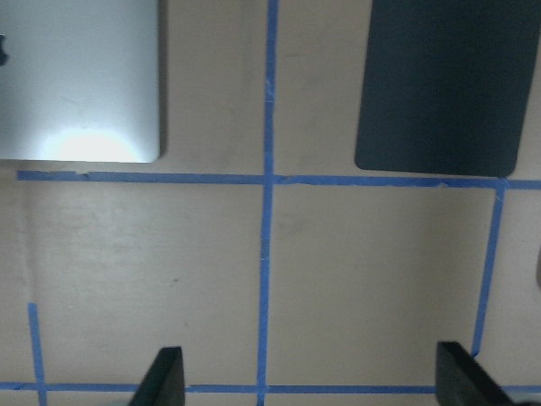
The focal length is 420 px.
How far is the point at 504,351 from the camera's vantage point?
0.464 meters

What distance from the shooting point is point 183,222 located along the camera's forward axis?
0.427m

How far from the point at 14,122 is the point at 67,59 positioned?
0.080m

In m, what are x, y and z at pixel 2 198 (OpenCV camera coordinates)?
(-0.270, -0.005, 0.421)

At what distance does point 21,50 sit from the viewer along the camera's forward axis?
383mm

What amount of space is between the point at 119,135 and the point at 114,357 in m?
0.244

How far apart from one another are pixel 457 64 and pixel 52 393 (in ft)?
1.813

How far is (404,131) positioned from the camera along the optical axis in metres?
0.405

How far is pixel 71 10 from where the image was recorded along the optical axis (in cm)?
37.6

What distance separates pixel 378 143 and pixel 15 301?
16.31 inches

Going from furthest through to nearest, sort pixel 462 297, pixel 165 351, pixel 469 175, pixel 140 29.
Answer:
pixel 462 297
pixel 469 175
pixel 140 29
pixel 165 351

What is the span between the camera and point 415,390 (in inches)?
18.63

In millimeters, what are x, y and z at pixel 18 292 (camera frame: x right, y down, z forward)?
(-268, 95, 444)

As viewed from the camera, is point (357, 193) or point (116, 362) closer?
point (357, 193)

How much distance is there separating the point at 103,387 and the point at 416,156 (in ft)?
1.387

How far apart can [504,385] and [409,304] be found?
0.158m

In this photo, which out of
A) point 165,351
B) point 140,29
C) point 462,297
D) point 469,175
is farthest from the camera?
point 462,297

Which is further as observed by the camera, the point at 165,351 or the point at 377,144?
the point at 377,144

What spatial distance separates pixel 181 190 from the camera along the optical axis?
42.0 cm

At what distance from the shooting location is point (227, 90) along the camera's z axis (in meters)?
0.398

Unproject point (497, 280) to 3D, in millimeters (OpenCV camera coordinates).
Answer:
(245, 83, 444)

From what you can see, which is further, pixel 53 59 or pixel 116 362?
pixel 116 362

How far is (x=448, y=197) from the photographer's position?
1.386ft
